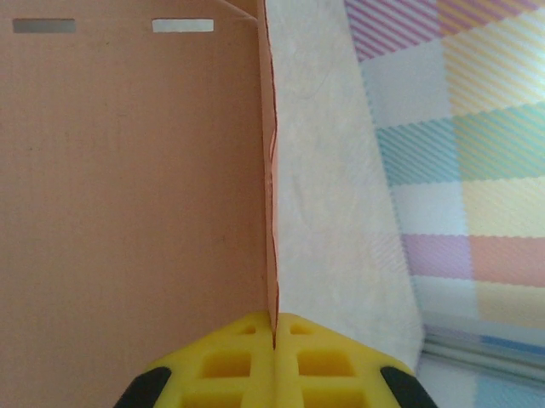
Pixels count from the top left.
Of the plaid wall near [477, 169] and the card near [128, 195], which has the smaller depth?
card
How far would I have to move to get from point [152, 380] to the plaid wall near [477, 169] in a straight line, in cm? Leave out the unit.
44.4
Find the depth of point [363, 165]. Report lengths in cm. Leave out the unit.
38.0
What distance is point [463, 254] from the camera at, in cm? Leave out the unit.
48.1
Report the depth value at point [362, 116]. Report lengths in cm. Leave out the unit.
37.8
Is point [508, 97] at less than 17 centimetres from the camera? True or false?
false
